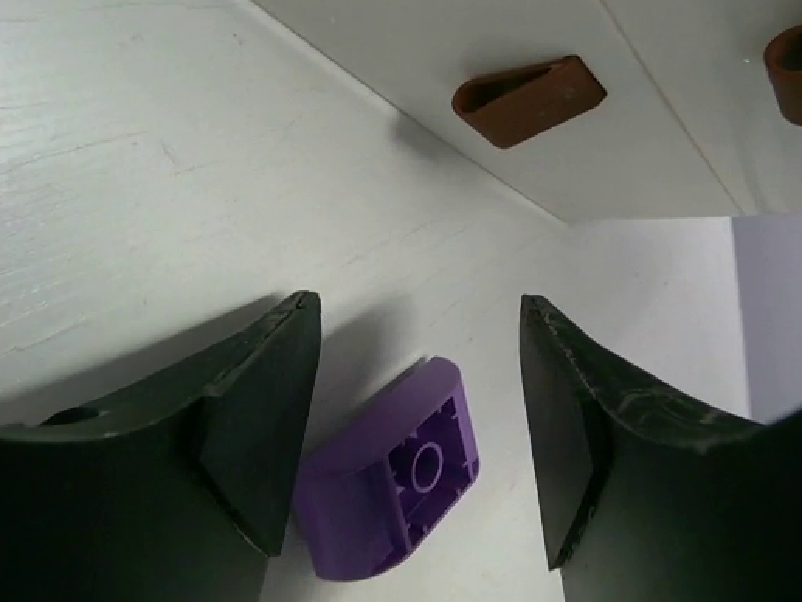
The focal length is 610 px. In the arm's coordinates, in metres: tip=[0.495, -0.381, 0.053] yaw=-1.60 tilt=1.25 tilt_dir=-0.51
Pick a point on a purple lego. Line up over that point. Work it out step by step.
Purple lego: at (377, 487)
Where the gripper would land: (341, 306)
Gap right in the picture ≈ -0.004 m
Gap up in the picture ≈ -0.043 m
Picture right, in the arm's axes = (cos(yaw), sin(yaw)) = (cos(-1.60), sin(-1.60)) = (-0.029, -1.000)
Picture up, in the arm's axes = (-sin(yaw), cos(yaw)) = (1.000, -0.029)
Move = gap right × picture right + gap up × picture up = -0.004 × (-0.029, -1.000) + (-0.043) × (1.000, -0.029) = (-0.043, 0.005) m
Target = tip + move = (0.495, -0.381) + (-0.043, 0.005) = (0.452, -0.376) m
Length of the move = √((-0.043)² + 0.005²) = 0.043 m
Lined up before the move (within 0.02 m)? 0.043 ≥ 0.02, so no
